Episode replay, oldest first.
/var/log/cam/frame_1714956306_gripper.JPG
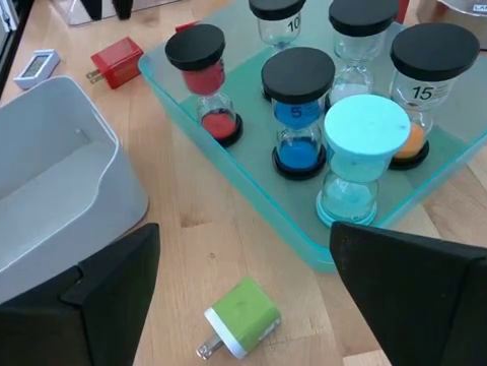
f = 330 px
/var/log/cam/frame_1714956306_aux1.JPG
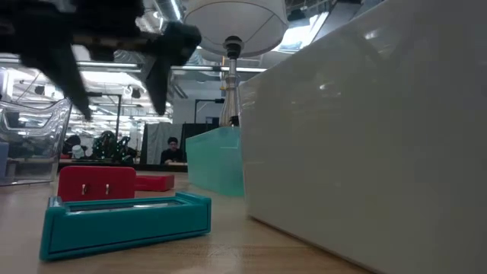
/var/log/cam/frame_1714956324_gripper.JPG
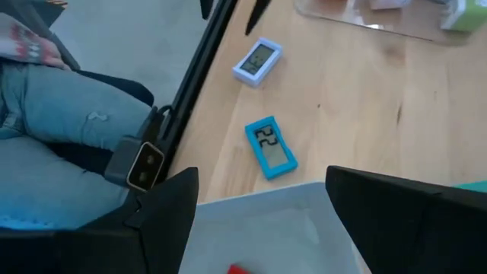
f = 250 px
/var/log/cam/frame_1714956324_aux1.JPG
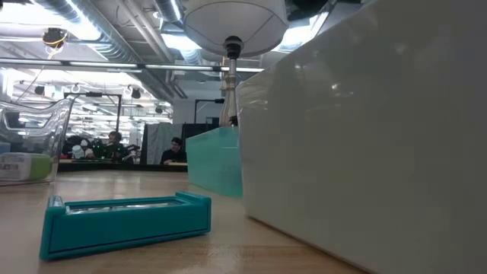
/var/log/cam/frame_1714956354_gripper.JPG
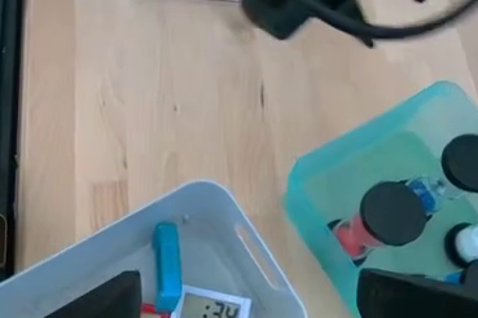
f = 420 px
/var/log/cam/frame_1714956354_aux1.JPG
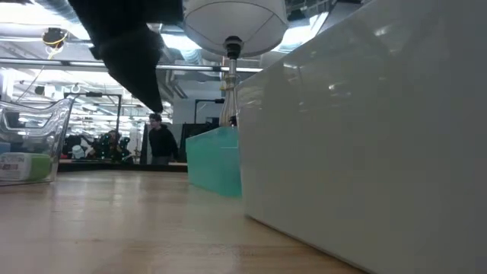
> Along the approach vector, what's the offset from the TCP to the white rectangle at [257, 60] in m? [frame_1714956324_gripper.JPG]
0.226
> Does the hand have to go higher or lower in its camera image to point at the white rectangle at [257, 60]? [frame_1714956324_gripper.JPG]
up
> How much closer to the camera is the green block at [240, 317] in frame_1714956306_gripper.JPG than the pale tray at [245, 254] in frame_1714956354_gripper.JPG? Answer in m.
0.134
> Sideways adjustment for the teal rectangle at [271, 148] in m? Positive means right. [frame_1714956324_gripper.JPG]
0.019
